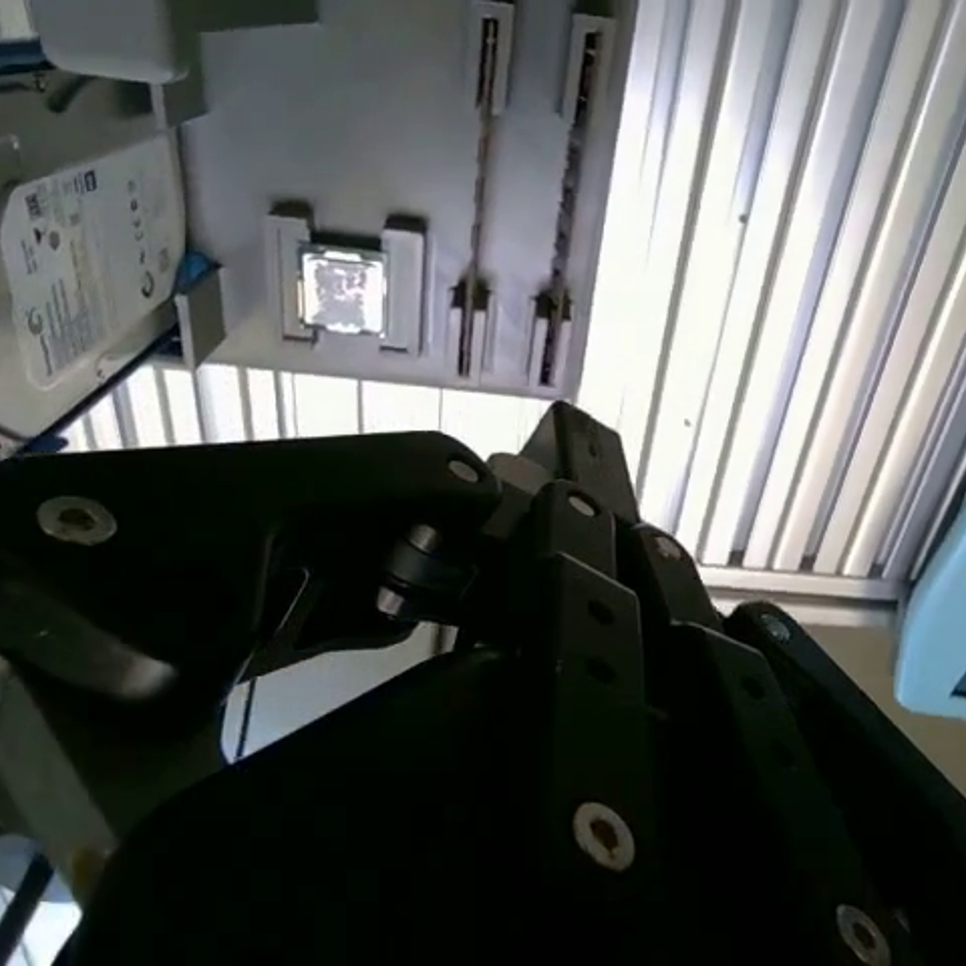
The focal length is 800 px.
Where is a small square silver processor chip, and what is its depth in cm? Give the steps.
Position in the image: (345, 280)
Edges: (340, 333), (344, 248)
Apparent span = √((344 − 340)² + (333 − 248)²) = 85 px
True span ≈ 3.6 cm
Distance = focal length × true span ÷ apparent span = 800 × 3.6 ÷ 85 = 33.9 cm
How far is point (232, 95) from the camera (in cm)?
30.4
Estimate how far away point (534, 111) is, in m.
0.307
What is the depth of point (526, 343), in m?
0.355
